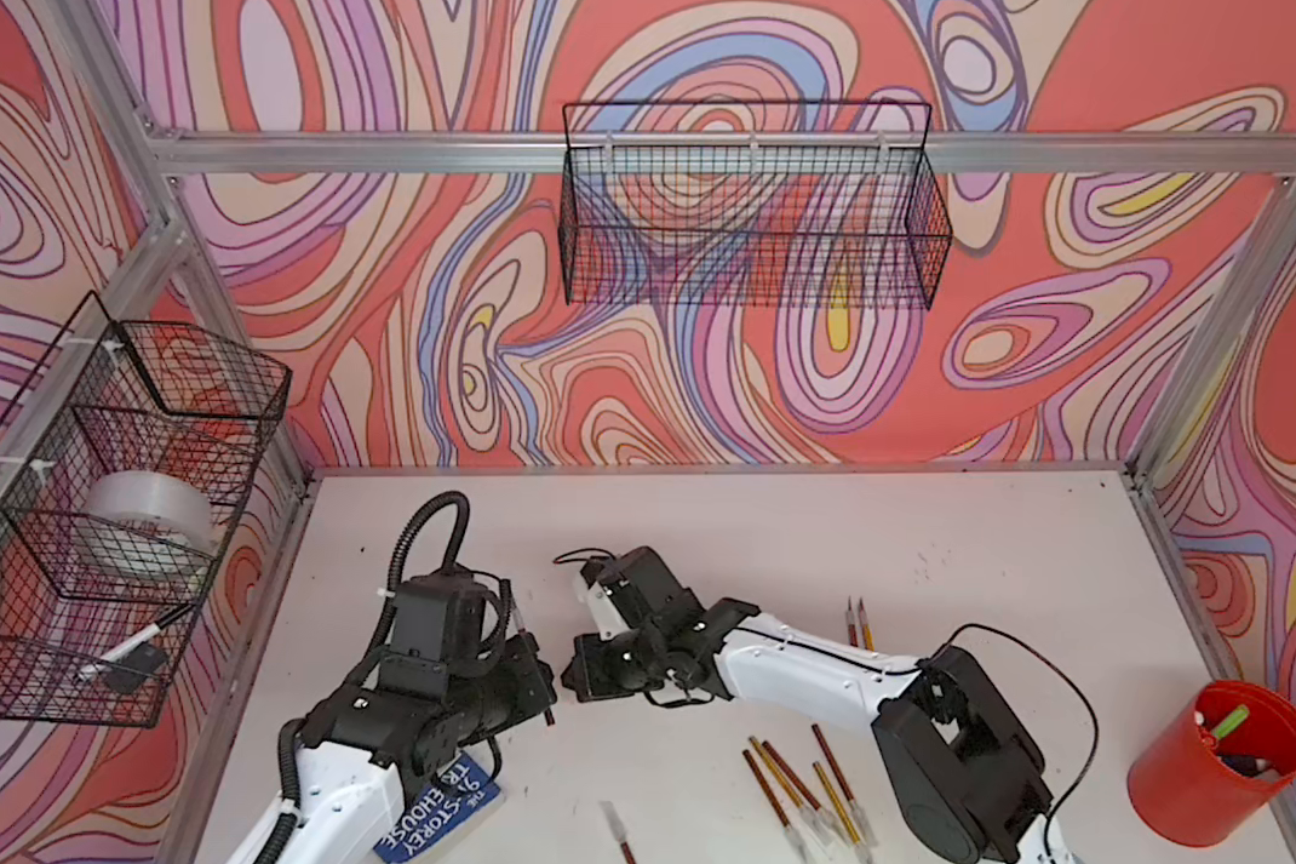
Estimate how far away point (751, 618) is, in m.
0.75
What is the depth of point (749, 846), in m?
0.89
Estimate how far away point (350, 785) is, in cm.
52.3
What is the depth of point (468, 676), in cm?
68.2
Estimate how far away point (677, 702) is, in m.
0.84
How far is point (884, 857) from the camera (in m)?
0.89
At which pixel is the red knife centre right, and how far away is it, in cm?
(867, 833), 90.0 cm
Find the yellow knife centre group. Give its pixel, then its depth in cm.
(752, 742), 96.2 cm
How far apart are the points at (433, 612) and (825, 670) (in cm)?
28.9
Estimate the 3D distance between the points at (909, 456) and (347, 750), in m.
0.93
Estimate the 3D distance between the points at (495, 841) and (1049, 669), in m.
0.57
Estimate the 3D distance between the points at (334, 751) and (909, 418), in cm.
90.8
